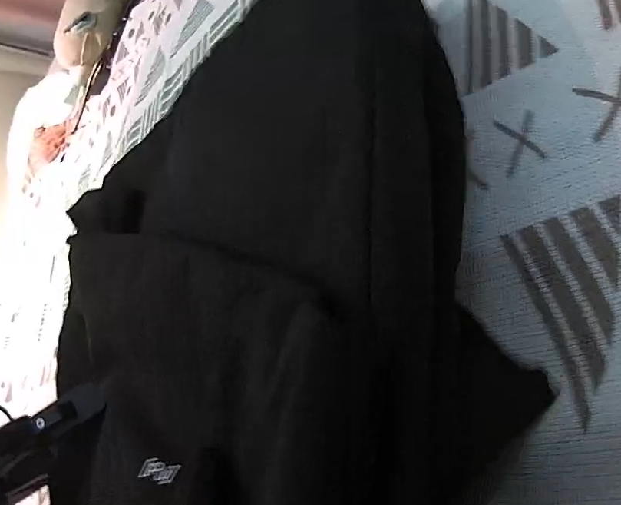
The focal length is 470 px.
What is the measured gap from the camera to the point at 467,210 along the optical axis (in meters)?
0.112

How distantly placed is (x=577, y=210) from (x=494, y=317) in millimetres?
29

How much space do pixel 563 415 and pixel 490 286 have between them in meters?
0.032

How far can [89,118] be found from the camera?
28.96 inches

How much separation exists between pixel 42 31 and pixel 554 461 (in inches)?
75.03

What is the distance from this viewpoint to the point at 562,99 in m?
0.094

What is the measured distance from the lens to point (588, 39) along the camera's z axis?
0.298ft

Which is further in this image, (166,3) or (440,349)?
(166,3)

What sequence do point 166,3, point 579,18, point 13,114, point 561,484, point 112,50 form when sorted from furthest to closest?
point 13,114 > point 112,50 > point 166,3 > point 579,18 > point 561,484

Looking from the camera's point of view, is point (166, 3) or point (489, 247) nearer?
point (489, 247)

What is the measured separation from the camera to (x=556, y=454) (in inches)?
2.93

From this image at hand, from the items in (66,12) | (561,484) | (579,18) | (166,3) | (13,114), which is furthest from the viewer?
(13,114)

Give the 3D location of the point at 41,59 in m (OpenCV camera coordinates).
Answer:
(-0.982, -0.778, 1.483)

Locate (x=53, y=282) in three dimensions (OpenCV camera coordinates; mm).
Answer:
(-381, 32, 633)

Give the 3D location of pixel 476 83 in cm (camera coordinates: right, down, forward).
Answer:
(4.4, -4.6, 11.6)

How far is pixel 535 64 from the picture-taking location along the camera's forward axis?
0.334ft

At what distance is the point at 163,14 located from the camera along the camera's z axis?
0.494 m

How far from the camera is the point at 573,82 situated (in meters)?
0.092

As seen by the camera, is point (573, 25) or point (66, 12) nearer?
point (573, 25)

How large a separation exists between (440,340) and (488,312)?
1.2cm

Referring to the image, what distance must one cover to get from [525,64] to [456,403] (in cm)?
8.4

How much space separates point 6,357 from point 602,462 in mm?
1014

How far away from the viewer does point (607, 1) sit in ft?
0.287
